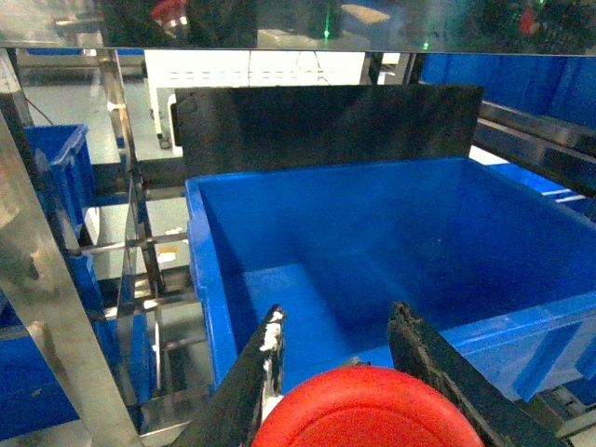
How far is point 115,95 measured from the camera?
817 millimetres

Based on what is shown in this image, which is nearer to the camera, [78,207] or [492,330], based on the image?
[492,330]

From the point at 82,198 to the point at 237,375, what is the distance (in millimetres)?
836

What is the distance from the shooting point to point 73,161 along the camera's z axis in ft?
2.297

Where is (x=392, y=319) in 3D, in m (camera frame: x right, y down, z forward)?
(0.024, 0.025, 0.107)

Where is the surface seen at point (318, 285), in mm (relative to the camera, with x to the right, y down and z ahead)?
(18, 82, 586)

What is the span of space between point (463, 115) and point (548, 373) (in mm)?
415

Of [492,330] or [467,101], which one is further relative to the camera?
[467,101]

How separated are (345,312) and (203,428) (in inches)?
19.43

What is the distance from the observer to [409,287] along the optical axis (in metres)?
0.595

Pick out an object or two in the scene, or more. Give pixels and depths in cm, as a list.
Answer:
- metal shelf (56, 307): 24.1 cm

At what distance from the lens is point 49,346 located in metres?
0.259

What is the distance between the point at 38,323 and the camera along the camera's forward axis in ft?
0.799

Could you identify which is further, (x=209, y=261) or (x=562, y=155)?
(x=562, y=155)

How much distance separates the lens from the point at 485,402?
0.064 meters

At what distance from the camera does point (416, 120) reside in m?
0.591

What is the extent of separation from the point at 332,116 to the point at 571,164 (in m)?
0.454

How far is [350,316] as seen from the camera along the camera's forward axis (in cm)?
53.8
